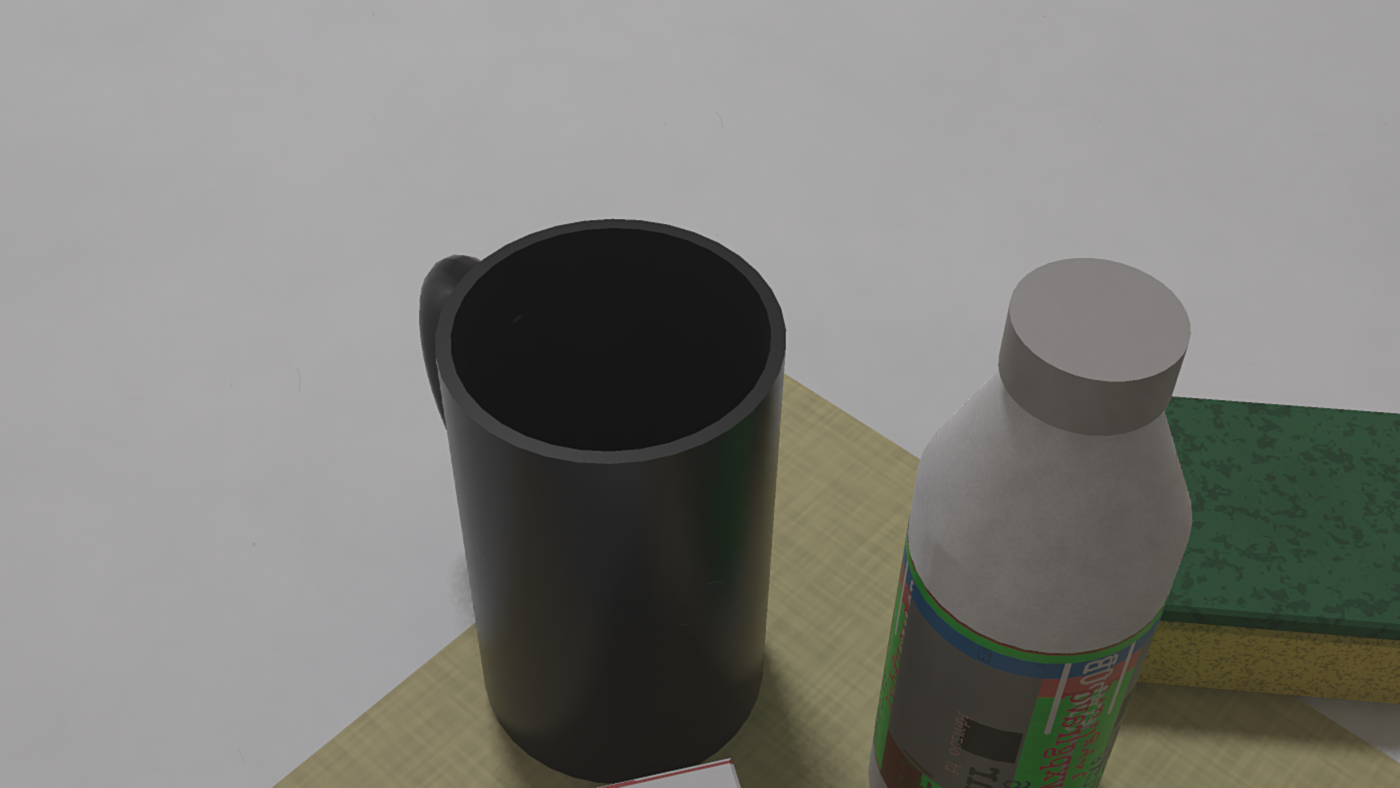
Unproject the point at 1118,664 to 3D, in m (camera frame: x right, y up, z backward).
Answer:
(0.079, -0.051, -0.305)

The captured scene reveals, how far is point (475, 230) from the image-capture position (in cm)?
51.3

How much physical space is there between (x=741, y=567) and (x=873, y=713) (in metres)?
0.07

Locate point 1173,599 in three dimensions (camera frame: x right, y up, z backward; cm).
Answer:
(11.0, -4.8, -37.6)

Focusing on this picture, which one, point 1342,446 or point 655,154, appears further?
point 655,154

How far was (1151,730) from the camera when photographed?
0.39m

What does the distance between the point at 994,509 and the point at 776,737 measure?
124mm

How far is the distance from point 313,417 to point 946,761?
21.4cm

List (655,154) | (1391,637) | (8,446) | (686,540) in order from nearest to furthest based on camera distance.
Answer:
1. (686,540)
2. (1391,637)
3. (8,446)
4. (655,154)

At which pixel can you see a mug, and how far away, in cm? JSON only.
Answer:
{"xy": [613, 540], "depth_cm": 31.1}

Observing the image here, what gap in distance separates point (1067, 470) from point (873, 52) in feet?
1.10

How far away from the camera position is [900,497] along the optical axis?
1.438 ft

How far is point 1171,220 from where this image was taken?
52.1cm

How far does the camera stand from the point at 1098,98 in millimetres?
566

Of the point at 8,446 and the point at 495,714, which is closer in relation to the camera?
the point at 495,714

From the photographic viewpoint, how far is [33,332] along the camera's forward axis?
0.48 m

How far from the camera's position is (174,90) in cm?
56.3

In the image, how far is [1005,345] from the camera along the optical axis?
27.4cm
